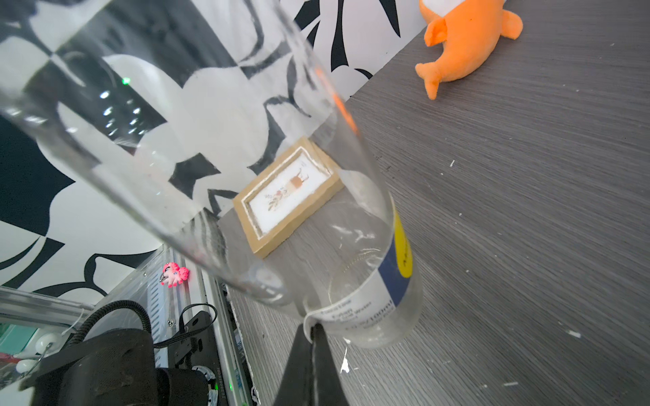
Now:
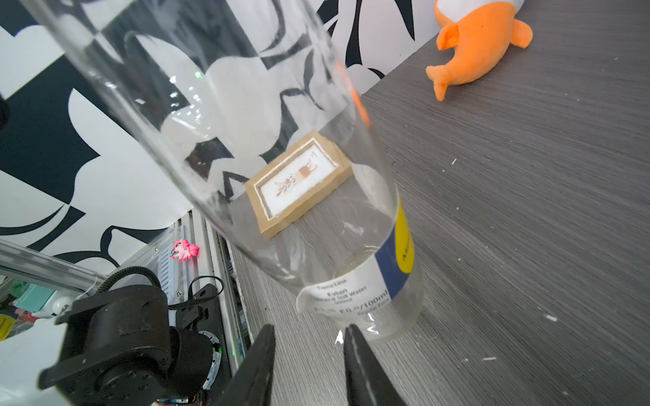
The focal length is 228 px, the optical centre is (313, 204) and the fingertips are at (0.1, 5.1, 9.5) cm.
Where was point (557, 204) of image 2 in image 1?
[566, 204]
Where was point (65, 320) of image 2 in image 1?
[31, 384]
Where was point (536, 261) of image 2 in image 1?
[551, 269]
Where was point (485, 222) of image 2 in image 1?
[491, 228]
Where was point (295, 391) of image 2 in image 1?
out of view
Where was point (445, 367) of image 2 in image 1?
[462, 395]
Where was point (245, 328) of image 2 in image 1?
[243, 356]
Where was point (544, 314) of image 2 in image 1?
[566, 330]
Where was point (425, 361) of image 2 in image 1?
[440, 390]
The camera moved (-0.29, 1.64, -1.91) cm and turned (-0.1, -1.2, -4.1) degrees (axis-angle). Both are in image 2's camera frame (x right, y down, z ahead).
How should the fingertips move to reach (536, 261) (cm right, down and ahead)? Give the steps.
Match in image 1: (551, 269)
Lens distortion: small
Corrected for the turn = (551, 269) rotated by (0.1, 1.2, 4.1) degrees = (556, 287)
Disparity in y = 287 - 261 = 26 px
Pixels from centre = 287 - 204 = 83 px
Depth = (focal length * move down - pixels from centre * move ahead) / disparity = (228 * 1.64 - 83 * (-1.91)) / 26 = (373.92 - (-158.53)) / 26 = 532.45 / 26 = 20.5 cm
Right of the camera: about 20.2 cm
Down from the camera: about 4.8 cm
Offset = (right, down, depth) - fingertips = (20.2, 4.8, 20.5) - (0.1, 5.1, 9.5) = (20.1, -0.3, 11.0) cm
If I closed now, would that point be between the fingertips? no
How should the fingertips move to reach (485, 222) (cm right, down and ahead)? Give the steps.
Match in image 1: (491, 228)
Lens distortion: small
Corrected for the turn = (491, 228) rotated by (0.1, 1.2, 4.1) degrees = (497, 241)
Disparity in y = 241 - 222 = 19 px
Pixels from centre = 241 - 204 = 37 px
Depth = (focal length * move down - pixels from centre * move ahead) / disparity = (228 * 1.64 - 37 * (-1.91)) / 19 = (373.92 - (-70.67)) / 19 = 444.59 / 19 = 23.4 cm
Right of the camera: about 17.7 cm
Down from the camera: about 1.7 cm
Offset = (right, down, depth) - fingertips = (17.7, 1.7, 23.4) - (0.1, 5.1, 9.5) = (17.6, -3.4, 13.9) cm
If I closed now, would that point be between the fingertips? no
